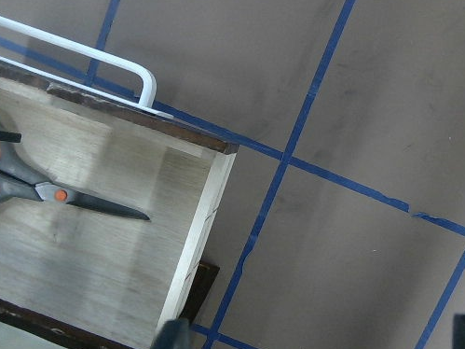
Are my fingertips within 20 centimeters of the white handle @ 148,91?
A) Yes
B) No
B)
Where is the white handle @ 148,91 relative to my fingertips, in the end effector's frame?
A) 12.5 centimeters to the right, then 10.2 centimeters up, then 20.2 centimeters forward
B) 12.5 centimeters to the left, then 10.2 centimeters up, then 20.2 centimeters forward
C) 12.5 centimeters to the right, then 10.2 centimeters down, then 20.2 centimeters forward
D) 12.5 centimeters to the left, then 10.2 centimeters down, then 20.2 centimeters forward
B)
